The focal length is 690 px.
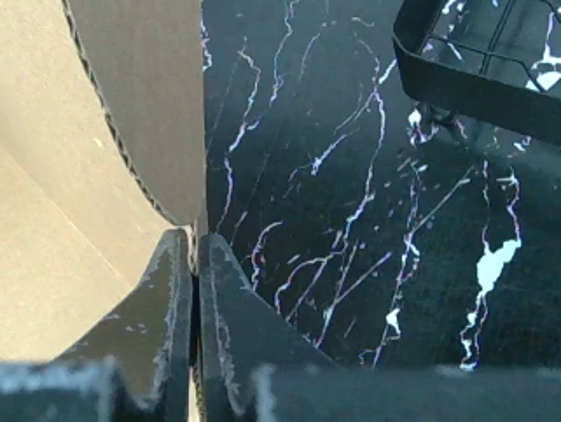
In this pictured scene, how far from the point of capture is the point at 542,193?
13.27 inches

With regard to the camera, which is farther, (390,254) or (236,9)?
(236,9)

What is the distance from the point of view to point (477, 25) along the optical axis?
1.219ft

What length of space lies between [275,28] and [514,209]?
168 mm

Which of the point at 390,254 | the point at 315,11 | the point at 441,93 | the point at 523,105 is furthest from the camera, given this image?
the point at 315,11

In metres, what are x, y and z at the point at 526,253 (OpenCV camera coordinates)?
(0.112, 0.019, 0.331)

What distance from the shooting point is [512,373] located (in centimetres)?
3.6

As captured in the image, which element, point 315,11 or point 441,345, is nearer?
point 441,345

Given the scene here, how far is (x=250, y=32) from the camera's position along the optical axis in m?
0.406

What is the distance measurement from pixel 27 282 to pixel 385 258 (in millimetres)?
201

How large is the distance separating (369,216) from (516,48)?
0.380 feet

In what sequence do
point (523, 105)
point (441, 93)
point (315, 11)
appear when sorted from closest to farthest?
point (523, 105), point (441, 93), point (315, 11)

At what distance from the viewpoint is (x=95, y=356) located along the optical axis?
0.081 meters

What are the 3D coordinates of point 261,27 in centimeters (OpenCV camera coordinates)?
(-1.2, -11.0, 40.5)

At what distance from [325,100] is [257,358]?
1.012 feet

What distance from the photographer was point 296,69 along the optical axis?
1.283ft

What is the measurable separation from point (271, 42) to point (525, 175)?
0.518 feet

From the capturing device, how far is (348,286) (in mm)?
346

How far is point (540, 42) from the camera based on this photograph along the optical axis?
0.360 meters

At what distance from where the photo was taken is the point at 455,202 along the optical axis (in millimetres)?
346

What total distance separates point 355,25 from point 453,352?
0.184 meters

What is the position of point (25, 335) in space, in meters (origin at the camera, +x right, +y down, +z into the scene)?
(-0.143, 0.070, 0.375)

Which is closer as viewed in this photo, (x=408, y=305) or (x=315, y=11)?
(x=408, y=305)
